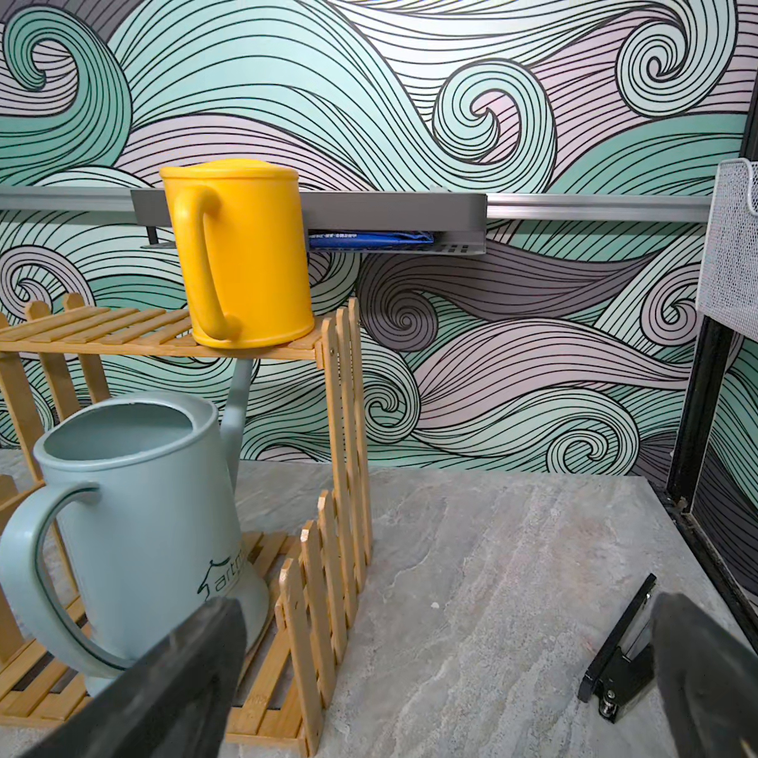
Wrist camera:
the yellow watering can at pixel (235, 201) distance (gripper tips): 28.8 centimetres
